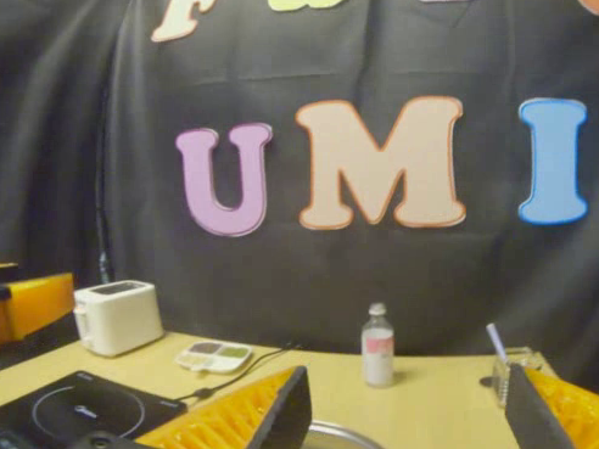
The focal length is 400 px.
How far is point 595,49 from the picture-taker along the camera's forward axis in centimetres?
62.6

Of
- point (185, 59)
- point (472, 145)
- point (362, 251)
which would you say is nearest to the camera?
point (472, 145)

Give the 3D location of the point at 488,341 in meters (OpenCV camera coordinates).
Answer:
(0.424, 0.319, 0.804)

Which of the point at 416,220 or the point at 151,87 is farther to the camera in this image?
the point at 151,87

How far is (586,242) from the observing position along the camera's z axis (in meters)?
0.685

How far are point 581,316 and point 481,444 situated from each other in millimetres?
467

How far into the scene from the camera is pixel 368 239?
2.853ft

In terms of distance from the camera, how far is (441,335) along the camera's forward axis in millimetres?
841

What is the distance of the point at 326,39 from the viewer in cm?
85.0

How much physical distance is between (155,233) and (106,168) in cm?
28.9

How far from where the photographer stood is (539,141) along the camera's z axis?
27.69 inches

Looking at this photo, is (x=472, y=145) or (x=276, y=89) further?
(x=276, y=89)

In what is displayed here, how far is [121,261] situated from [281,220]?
55.4 cm

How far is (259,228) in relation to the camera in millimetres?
955

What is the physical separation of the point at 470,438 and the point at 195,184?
877 mm

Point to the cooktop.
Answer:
(74,413)

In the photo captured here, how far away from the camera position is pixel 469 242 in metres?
0.792

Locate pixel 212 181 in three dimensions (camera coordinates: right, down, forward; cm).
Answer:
(-22.5, -11.8, 98.1)
